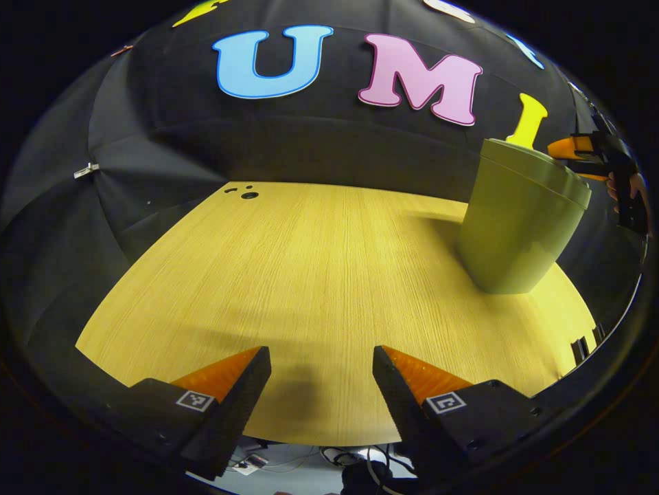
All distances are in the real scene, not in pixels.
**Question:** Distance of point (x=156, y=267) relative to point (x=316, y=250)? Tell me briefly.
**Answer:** That's roughly 337 mm.

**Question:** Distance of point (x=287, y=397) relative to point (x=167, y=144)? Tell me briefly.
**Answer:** That's roughly 829 mm.

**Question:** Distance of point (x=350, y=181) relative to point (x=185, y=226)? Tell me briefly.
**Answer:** That's roughly 516 mm.

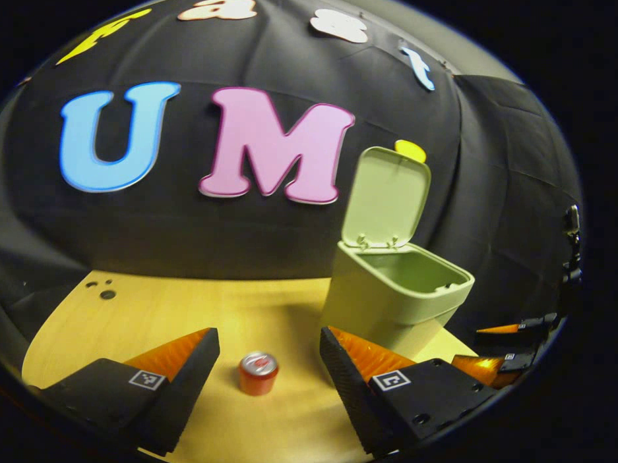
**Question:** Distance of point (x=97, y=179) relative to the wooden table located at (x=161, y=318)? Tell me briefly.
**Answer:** That's roughly 438 mm.

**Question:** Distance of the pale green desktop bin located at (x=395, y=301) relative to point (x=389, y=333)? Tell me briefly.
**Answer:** That's roughly 54 mm.

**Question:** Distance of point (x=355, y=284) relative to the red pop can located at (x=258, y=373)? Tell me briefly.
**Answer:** That's roughly 208 mm.

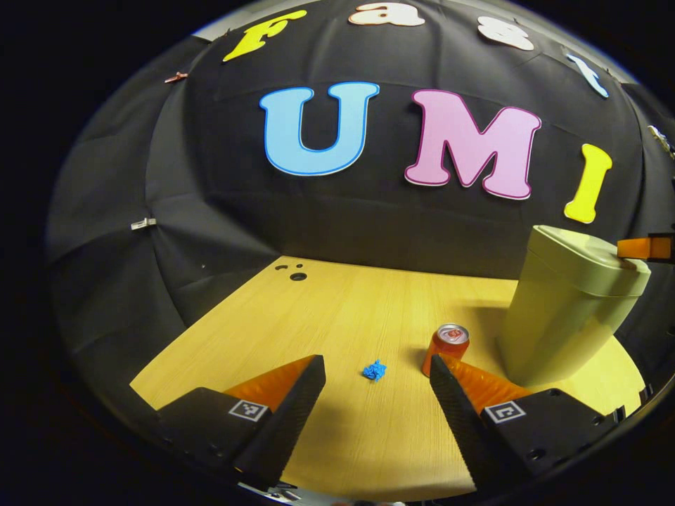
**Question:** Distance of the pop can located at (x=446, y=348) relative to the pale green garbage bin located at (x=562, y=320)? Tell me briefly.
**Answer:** That's roughly 178 mm.

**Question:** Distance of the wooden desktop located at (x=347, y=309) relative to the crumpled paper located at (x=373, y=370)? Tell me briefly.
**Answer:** That's roughly 210 mm.

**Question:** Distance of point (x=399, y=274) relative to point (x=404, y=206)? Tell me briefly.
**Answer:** That's roughly 248 mm.

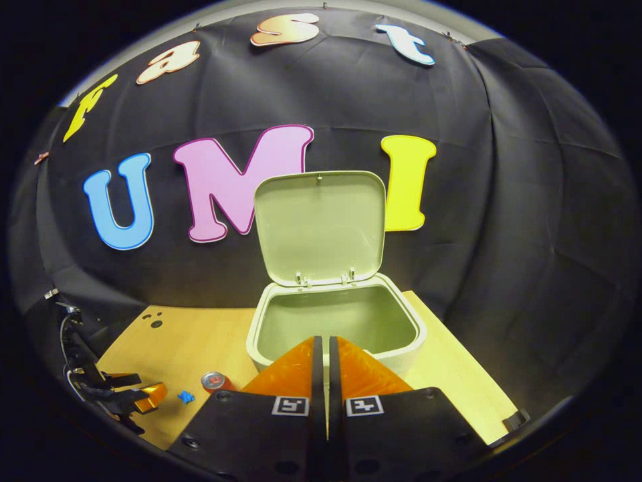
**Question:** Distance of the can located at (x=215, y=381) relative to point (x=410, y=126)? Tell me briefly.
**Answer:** That's roughly 789 mm.

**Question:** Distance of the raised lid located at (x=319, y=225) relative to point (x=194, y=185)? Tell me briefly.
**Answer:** That's roughly 370 mm.

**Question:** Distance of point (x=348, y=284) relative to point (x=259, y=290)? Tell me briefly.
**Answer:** That's roughly 396 mm.

